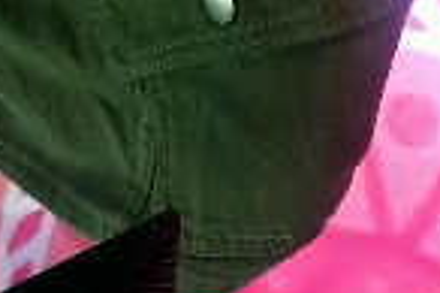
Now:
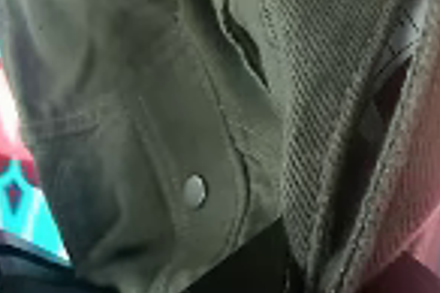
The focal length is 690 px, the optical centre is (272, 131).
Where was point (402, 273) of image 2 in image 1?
on the gripper
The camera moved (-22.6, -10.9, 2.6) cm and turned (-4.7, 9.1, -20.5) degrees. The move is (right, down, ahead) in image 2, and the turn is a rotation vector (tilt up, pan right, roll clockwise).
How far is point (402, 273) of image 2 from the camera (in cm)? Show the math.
Match in image 1: it moves with the camera, so can't triangulate
Estimated depth ≈ 12.5 cm
